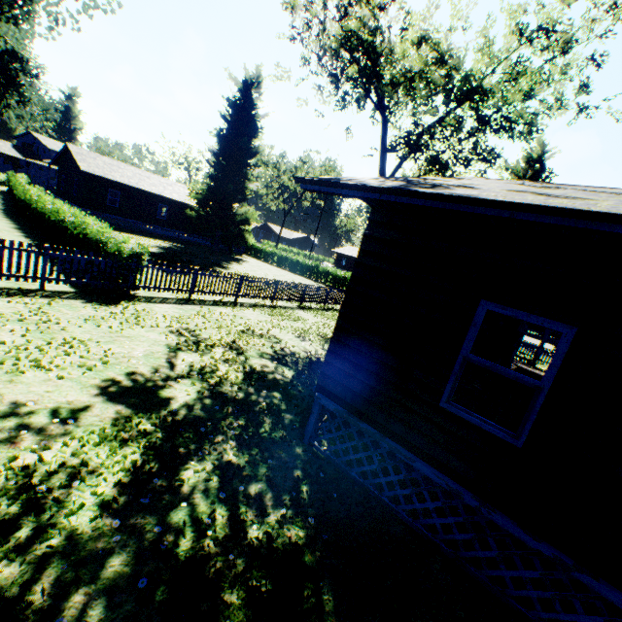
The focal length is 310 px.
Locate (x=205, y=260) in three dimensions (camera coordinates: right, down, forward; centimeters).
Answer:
(-913, -433, 2692)

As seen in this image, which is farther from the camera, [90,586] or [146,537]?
[146,537]

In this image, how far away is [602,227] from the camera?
2.53 m

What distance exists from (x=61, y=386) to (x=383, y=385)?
5653mm

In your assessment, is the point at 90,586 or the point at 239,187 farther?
the point at 239,187

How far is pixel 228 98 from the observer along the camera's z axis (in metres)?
34.3

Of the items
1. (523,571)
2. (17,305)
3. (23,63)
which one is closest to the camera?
(523,571)

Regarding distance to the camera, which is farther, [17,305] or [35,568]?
[17,305]

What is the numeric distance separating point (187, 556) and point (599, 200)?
6.06m

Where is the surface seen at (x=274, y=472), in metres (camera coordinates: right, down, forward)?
(-0.59, 2.60, 5.00)

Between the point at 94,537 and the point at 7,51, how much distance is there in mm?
49035

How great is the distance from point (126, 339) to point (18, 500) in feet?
16.5

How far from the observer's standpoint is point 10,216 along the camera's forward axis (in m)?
20.8

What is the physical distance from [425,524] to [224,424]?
12.0ft

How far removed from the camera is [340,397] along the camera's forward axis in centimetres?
550

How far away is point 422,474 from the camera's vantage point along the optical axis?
4.66 m

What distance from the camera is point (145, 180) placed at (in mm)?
34812

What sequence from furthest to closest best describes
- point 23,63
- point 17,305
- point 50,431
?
point 23,63, point 17,305, point 50,431

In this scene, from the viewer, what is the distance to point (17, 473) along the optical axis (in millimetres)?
3729

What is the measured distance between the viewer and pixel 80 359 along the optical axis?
6.58 meters

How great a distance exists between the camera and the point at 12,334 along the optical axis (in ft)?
22.1

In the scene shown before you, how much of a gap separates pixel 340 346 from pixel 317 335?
8103mm

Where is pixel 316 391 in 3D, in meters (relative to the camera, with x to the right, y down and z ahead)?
(0.10, 1.51, 5.84)
